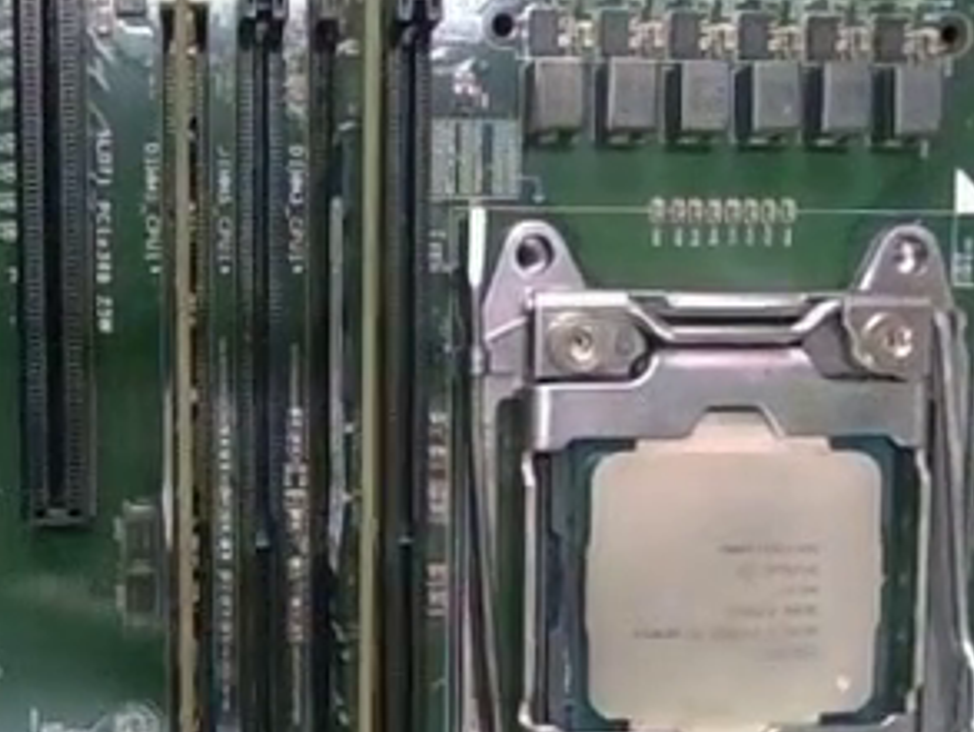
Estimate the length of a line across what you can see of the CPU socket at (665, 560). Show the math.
Real size ~ 7.6 cm
Endpoints: (455, 568), (964, 551)
Size in the image = sqrt((964 - 455)**2 + (568 - 551)**2) = 509 px
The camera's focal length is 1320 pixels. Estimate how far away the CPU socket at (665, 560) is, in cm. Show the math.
Distance from the camera = focal length * real size / size in the image = 1320 * 7.6 / 509 = 19.7 cm
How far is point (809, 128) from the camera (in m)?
0.189
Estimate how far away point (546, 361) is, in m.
0.186
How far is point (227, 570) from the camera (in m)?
0.189
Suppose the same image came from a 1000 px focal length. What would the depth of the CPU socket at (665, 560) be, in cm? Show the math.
Distance from the camera = focal length * real size / size in the image = 1000 * 7.6 / 509 = 14.9 cm
